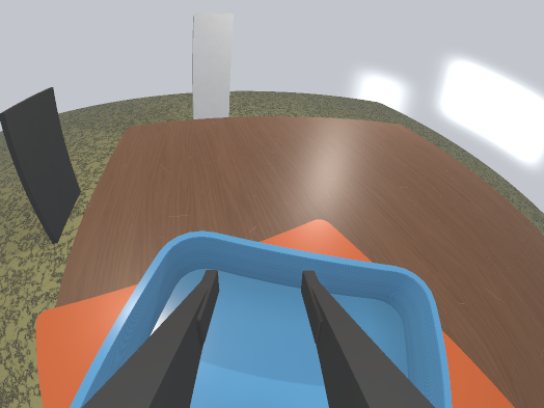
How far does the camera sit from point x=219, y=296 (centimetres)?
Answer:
17.6
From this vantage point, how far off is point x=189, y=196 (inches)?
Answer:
11.0
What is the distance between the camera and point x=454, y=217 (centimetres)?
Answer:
30.6
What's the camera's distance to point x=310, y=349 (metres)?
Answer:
0.148
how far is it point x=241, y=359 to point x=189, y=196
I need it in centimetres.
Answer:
19.9
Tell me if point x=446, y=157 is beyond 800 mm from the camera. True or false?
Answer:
false
